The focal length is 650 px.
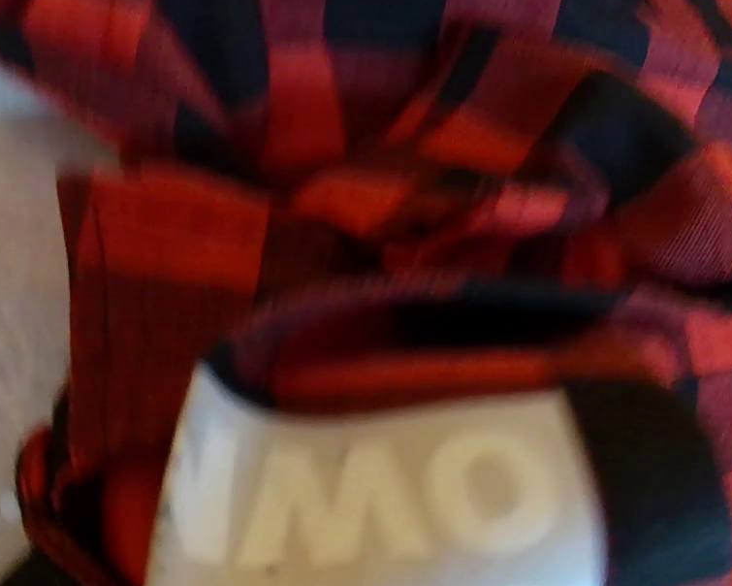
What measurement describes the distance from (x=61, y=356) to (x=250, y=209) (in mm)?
60

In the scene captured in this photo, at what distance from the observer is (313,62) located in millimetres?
172

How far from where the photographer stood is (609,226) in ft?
0.49

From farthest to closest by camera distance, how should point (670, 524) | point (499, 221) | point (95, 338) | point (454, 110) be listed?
point (454, 110) → point (499, 221) → point (95, 338) → point (670, 524)

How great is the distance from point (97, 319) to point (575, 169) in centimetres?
11.3

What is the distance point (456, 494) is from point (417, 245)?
0.242ft

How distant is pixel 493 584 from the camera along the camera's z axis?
0.07m

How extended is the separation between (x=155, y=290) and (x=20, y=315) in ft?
0.15

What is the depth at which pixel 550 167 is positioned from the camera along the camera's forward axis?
0.15m

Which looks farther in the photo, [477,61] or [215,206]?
[477,61]

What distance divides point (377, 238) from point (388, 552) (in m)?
0.08

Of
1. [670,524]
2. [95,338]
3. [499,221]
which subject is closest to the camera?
[670,524]

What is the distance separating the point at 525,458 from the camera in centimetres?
7.8

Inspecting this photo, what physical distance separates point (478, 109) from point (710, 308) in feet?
0.26

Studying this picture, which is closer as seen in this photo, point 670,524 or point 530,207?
point 670,524

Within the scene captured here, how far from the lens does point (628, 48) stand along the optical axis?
207mm

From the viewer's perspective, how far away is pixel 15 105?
153mm

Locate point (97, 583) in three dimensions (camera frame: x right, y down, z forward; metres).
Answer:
(-0.052, 0.057, 0.111)

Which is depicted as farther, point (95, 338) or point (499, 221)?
point (499, 221)

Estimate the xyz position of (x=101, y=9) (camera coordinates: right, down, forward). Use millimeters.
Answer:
(-58, -68, 130)

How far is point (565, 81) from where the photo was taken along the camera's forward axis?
158 millimetres

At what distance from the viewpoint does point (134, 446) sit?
0.378ft

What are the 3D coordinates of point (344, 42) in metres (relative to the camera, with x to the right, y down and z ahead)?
(-0.004, -0.072, 0.175)
